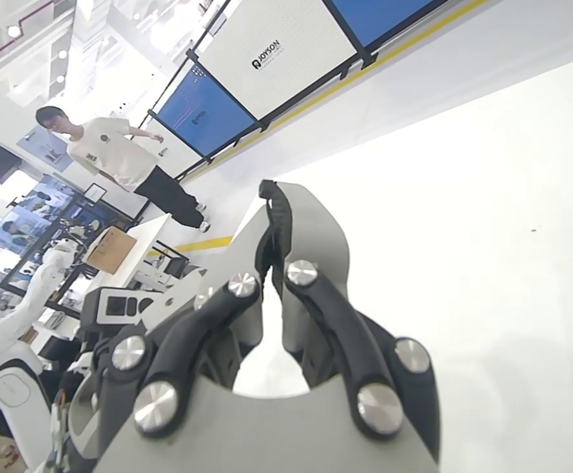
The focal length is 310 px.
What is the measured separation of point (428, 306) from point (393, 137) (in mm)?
298

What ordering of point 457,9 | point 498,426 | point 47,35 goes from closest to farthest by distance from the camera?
point 498,426 → point 457,9 → point 47,35

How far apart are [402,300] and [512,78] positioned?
144.3cm

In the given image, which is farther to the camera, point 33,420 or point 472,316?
point 33,420

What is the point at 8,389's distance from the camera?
1.415 m

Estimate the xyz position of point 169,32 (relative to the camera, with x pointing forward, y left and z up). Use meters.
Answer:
(4.353, 1.909, 3.360)

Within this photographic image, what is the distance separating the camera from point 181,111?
3429 millimetres

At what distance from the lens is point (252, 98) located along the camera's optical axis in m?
2.920

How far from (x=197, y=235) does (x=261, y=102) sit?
1.540m

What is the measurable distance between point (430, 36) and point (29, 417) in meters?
3.133

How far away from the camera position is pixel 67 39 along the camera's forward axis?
13.436 ft

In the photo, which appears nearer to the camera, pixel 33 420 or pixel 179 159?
pixel 33 420

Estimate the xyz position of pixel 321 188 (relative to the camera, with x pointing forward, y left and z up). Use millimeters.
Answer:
(547, -68, 95)

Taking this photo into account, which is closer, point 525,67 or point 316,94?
point 525,67

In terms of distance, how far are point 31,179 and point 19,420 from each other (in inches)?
164.42

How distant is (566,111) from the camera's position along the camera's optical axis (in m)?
0.295

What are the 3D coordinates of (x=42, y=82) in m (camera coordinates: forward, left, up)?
(4.258, 3.935, 2.484)

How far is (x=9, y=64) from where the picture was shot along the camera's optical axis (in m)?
3.680

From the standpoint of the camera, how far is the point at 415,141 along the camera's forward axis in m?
0.435

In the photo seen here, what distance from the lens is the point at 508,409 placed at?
0.220 metres

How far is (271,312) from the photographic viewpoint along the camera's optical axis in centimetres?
45.2

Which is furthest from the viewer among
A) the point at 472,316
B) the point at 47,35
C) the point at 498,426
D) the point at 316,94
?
the point at 47,35

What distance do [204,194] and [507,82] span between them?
2841 millimetres
